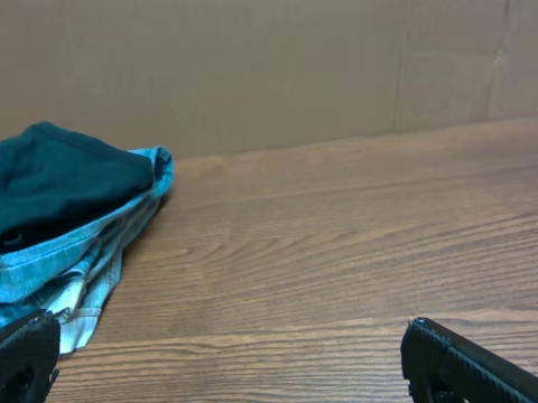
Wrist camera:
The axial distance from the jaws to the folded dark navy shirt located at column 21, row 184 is 22 centimeters.
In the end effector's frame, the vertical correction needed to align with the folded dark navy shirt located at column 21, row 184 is 5 centimeters down.
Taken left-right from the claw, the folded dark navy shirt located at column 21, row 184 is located 19 centimeters left.
